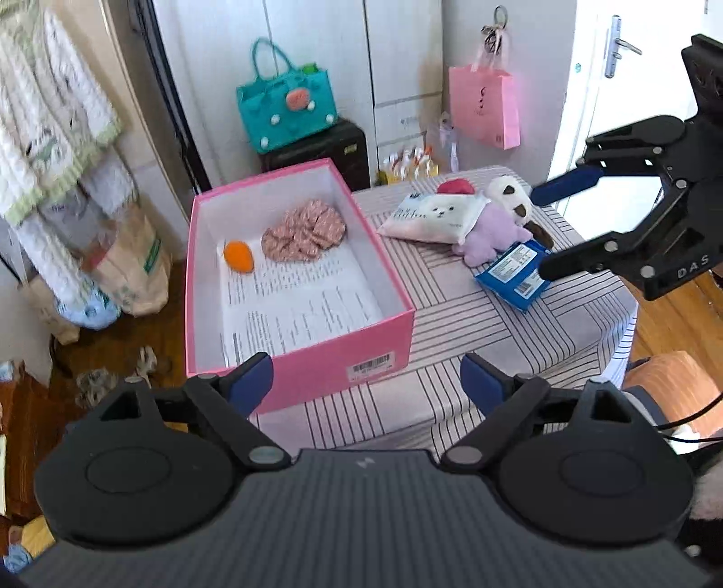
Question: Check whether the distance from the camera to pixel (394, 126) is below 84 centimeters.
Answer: no

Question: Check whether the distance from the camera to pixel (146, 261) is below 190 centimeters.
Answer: yes

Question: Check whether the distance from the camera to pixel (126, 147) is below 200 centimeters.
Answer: yes

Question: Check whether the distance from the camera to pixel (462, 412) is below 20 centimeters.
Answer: no

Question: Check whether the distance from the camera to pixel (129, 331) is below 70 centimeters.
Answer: no

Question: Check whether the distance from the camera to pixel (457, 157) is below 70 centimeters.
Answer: no

